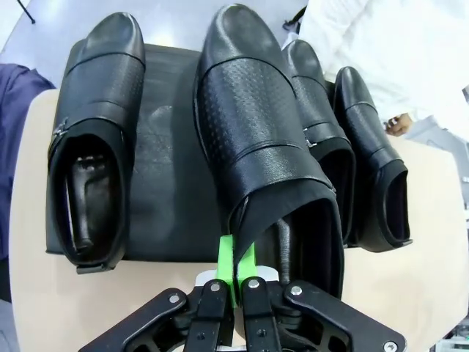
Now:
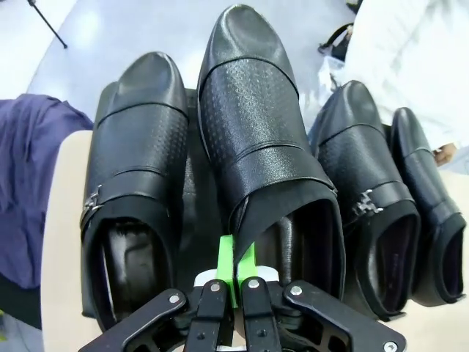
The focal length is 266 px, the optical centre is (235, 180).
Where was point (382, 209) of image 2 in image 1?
[316, 144]
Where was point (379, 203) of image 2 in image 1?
[314, 139]
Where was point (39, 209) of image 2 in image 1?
[7, 174]
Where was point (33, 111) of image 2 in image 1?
[4, 78]
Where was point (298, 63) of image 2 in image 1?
hidden
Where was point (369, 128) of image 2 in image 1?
[310, 80]
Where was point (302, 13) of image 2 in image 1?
out of view
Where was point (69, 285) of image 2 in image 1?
[35, 231]
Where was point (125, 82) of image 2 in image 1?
[93, 37]
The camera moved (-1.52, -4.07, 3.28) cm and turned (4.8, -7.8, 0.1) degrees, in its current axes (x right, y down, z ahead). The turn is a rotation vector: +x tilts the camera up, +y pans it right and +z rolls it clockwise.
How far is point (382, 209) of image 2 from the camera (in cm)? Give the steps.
Match in image 1: (316, 144)
Lens distortion: too large to triangulate
Estimated depth ~ 21.1 cm
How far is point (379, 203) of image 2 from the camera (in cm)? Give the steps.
Match in image 1: (314, 139)
Lens distortion: too large to triangulate
Estimated depth ~ 21.5 cm
